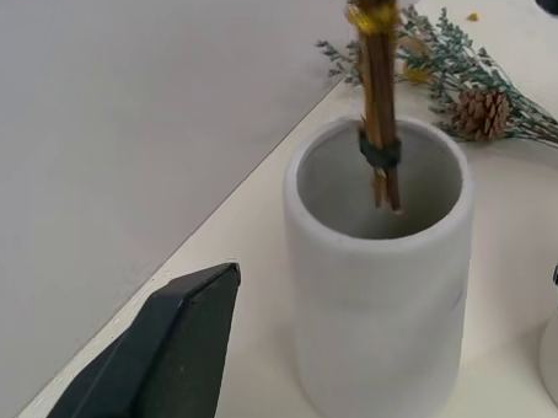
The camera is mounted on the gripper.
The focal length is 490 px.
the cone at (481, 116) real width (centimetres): 3.7
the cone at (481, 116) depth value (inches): 13.0
